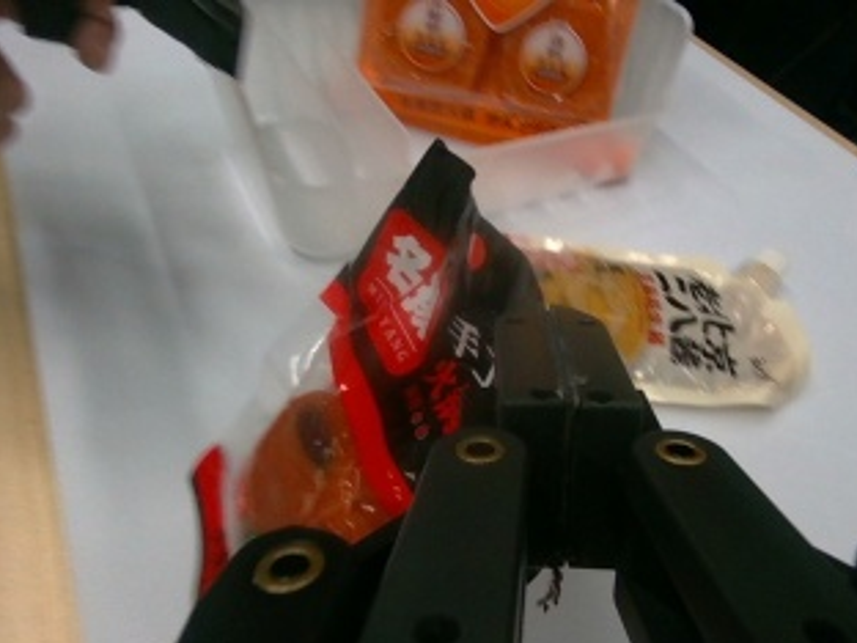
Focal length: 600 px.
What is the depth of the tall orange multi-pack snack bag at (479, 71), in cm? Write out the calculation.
True span ≈ 14.5 cm
Endpoints: (363, 71), (619, 71)
Span in pixels = 619 − 363 = 256 px
Depth = focal length × true span ÷ span in pixels = 600 × 14.5 ÷ 256 = 34.0 cm
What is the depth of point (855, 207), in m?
0.379
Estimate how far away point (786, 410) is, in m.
0.269
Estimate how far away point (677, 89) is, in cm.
45.0
